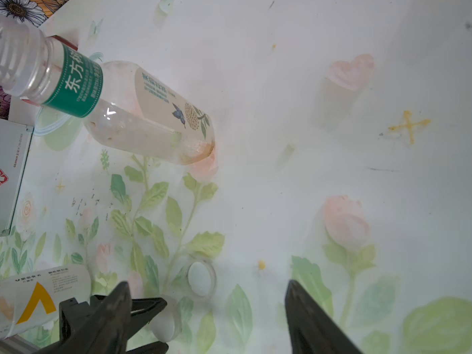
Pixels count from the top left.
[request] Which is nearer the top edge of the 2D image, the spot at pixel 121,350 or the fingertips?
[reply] The fingertips are nearer the top of the 2D image than the spot at pixel 121,350.
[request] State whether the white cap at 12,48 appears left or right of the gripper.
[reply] Left, that's it.
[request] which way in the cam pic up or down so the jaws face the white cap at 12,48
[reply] Up, in the image.
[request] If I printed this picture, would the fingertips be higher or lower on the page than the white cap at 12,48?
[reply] The fingertips are lower in the picture.
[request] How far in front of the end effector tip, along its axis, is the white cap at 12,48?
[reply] About 2.7 in, forward only.
